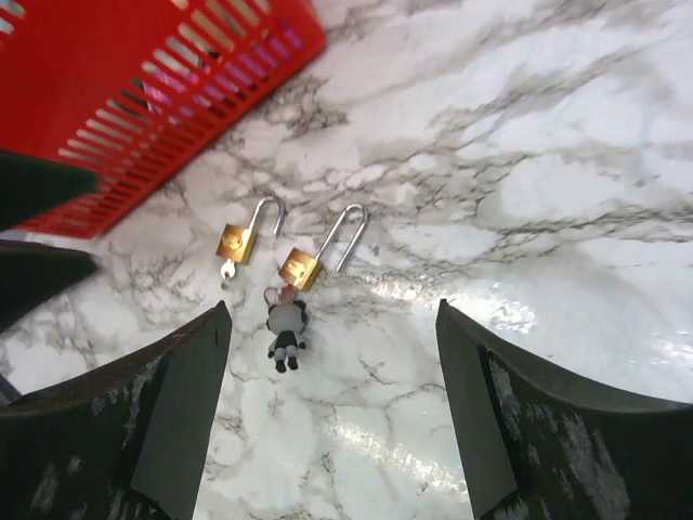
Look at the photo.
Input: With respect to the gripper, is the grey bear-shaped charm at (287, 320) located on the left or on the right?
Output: left
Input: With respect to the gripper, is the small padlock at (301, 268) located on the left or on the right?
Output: left
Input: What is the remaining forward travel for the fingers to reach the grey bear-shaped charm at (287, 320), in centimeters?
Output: about 9.1 cm
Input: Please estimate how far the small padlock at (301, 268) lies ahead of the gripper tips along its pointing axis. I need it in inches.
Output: about 5.1 in
